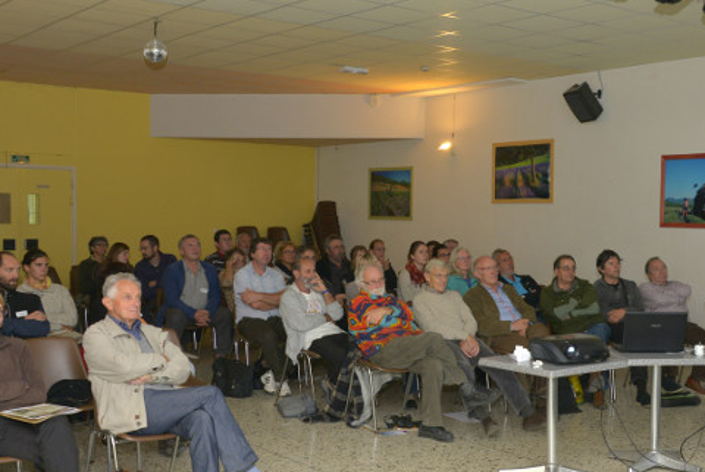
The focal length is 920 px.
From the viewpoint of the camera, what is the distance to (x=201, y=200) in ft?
43.1

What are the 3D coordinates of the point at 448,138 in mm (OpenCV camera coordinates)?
(1285, -1288, 12219)

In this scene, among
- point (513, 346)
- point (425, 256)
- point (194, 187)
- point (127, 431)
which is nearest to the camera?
point (127, 431)

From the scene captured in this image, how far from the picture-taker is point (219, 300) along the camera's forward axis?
8.29 m

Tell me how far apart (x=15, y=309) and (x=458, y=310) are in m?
3.03

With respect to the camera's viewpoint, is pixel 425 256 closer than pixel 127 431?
No

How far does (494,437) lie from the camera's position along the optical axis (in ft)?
19.6

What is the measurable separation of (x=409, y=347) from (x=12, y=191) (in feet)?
24.3

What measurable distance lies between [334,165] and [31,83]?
4.46 m

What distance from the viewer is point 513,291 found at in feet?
24.8

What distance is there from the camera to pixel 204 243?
519 inches

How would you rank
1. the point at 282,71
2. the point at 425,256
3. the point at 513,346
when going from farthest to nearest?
the point at 282,71 → the point at 425,256 → the point at 513,346

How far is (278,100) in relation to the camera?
1249 centimetres

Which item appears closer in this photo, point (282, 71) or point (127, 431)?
point (127, 431)

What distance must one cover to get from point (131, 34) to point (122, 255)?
2.08 meters

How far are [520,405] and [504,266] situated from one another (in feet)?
8.12

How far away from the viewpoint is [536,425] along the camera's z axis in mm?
6189

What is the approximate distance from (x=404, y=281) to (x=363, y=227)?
499 cm

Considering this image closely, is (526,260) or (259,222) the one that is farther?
(259,222)

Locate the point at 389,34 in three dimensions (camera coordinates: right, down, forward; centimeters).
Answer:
(34, -181, 833)

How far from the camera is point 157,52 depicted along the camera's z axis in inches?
297

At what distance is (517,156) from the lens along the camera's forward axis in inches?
440

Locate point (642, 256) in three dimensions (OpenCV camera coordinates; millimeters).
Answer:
(3131, 219, 9724)
